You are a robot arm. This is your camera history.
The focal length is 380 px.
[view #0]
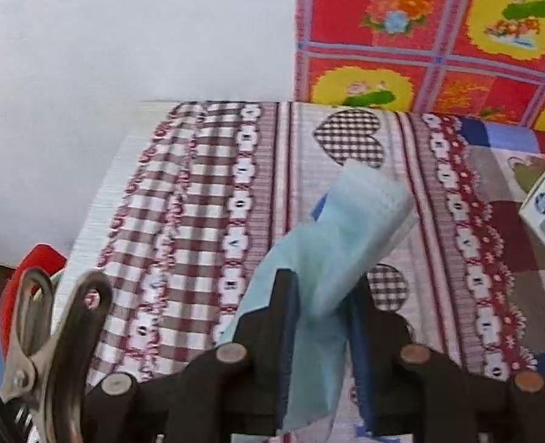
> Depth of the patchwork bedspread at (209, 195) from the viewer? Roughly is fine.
Close to 346 mm.
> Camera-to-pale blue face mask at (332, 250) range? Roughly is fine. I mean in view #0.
Looks like 107 mm.
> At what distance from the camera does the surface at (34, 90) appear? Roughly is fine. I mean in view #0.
Maybe 433 mm.
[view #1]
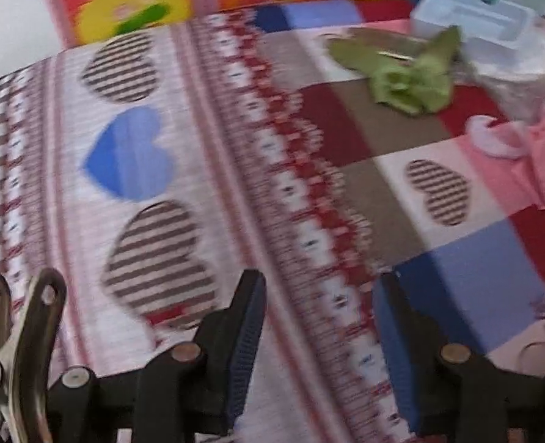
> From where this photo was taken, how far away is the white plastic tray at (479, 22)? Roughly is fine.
It's 312 mm away.
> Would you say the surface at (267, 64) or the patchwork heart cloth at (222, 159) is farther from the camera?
The surface at (267, 64), it's more distant.
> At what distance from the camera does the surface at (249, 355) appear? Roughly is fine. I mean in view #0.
Looks like 84 mm.
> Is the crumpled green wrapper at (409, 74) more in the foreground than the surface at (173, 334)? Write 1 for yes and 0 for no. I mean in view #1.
0
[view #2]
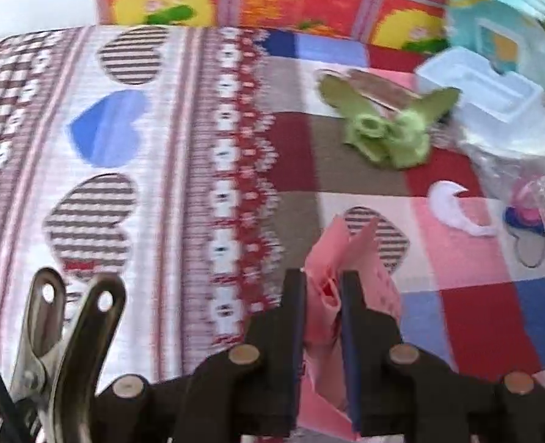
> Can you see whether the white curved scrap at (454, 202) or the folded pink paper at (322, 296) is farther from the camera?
My answer is the white curved scrap.
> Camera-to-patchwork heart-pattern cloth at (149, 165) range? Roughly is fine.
It's roughly 277 mm from the lens.
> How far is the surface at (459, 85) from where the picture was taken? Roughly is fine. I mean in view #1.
Depth: 306 mm.
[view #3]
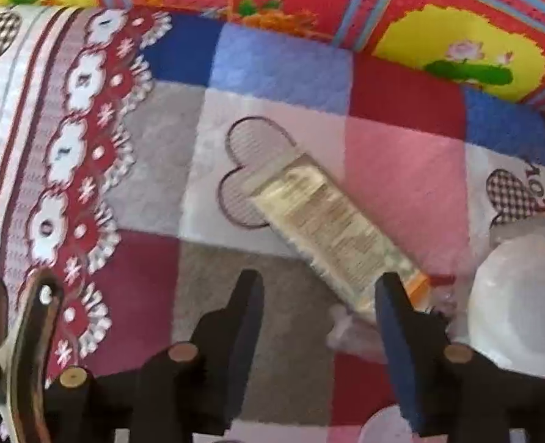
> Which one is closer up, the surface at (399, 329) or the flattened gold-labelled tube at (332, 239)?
That's the surface at (399, 329).
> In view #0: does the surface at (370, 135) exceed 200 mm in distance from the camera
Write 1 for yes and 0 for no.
1
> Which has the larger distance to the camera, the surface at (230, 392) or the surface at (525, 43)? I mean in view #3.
The surface at (525, 43) sits farther back.
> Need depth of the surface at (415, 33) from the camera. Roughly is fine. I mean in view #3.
I'd estimate 183 mm.
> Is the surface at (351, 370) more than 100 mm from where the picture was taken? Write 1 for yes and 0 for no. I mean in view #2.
0
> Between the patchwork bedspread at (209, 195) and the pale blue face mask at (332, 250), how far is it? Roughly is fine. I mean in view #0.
Somewhere around 252 mm.
